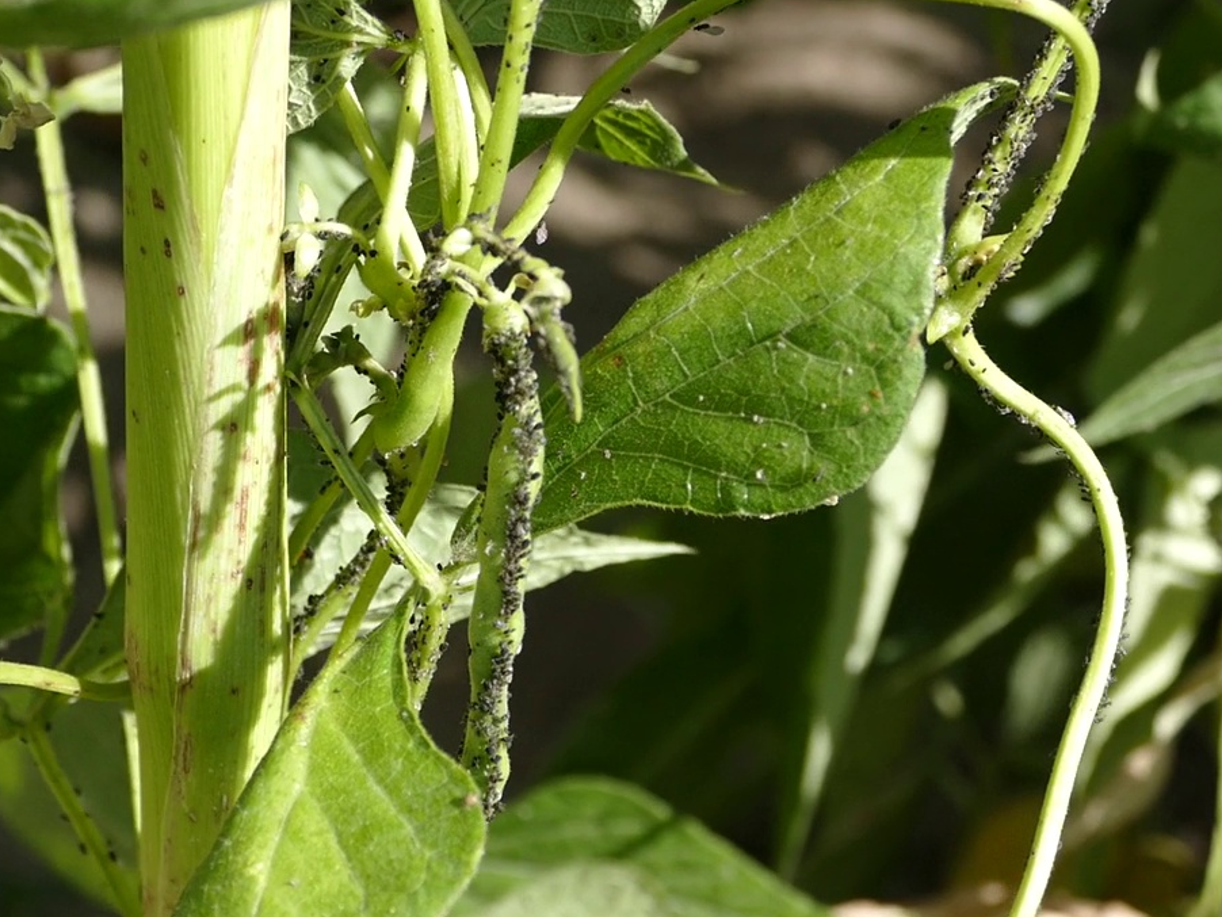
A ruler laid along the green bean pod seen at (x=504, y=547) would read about 3.1 inches.
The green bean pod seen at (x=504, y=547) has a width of 0.3 inches.
